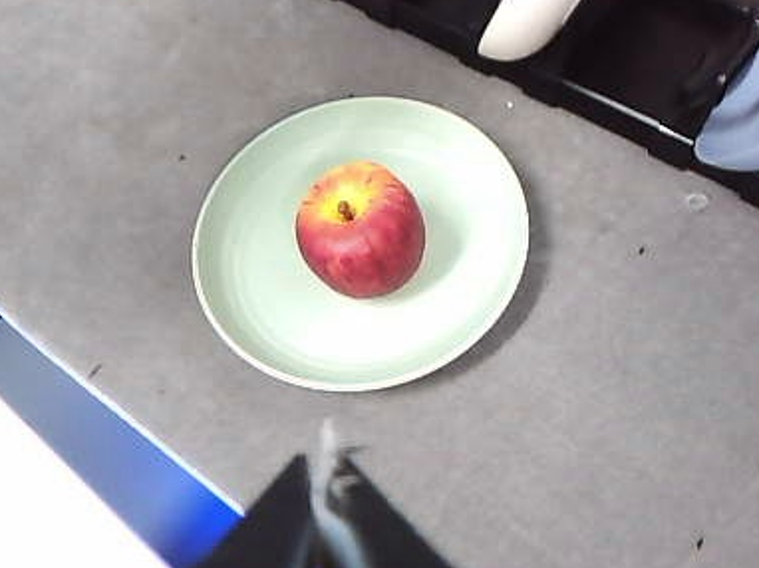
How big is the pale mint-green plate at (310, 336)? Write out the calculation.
Physical size ≈ 19.9 cm
Edge pixels: (193, 244), (527, 244)
Apparent size = 527 − 193 = 334 px
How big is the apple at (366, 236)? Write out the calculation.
Physical size ≈ 7.4 cm
Edge pixels: (314, 184), (408, 278)
Apparent size = √((408 − 314)² + (278 − 184)²) = 133 px
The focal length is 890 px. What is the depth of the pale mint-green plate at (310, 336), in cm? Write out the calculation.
Distance = focal length × physical size ÷ apparent size = 890 × 19.9 ÷ 334 = 53.0 cm
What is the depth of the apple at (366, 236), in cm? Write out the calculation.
Distance = focal length × physical size ÷ apparent size = 890 × 7.4 ÷ 133 = 49.5 cm
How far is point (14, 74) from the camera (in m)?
0.668
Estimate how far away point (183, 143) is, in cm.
61.1
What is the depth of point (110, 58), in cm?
65.9
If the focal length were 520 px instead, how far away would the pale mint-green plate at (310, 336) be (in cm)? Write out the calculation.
Distance = focal length × physical size ÷ apparent size = 520 × 19.9 ÷ 334 = 31.0 cm
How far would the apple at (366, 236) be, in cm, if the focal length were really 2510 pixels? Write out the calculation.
Distance = focal length × physical size ÷ apparent size = 2510 × 7.4 ÷ 133 = 139.7 cm
